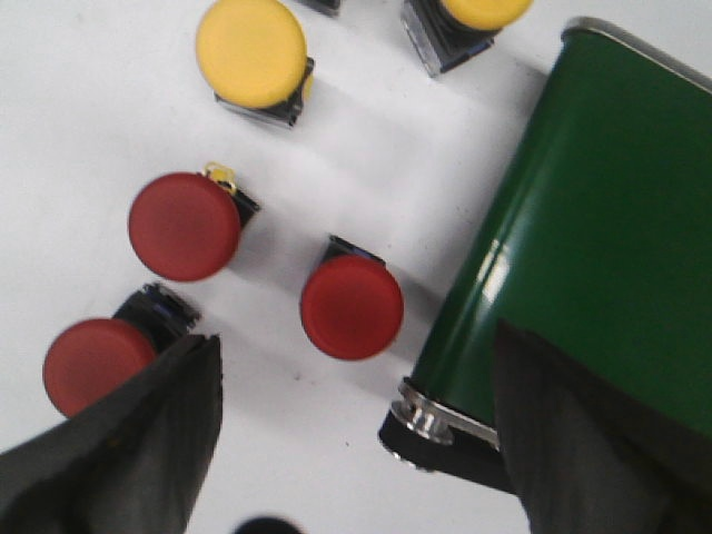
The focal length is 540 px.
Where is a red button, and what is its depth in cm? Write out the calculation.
Pixel: (184, 221)
Endpoints: (135, 251), (232, 202)
Span in the image = √((232 - 135)² + (251 - 202)²) = 109 px
Physical span ≈ 3.8 cm
Depth = focal length × physical span / span in the image = 540 × 3.8 / 109 = 18.8 cm
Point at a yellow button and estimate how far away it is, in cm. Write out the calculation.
Pixel: (250, 43)
Endpoints: (197, 53), (305, 53)
Span in the image = 305 - 197 = 108 px
Physical span ≈ 3.7 cm
Depth = focal length × physical span / span in the image = 540 × 3.7 / 108 = 18.5 cm
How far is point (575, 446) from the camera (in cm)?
8.6
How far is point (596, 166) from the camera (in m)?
0.21
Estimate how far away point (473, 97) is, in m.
0.27
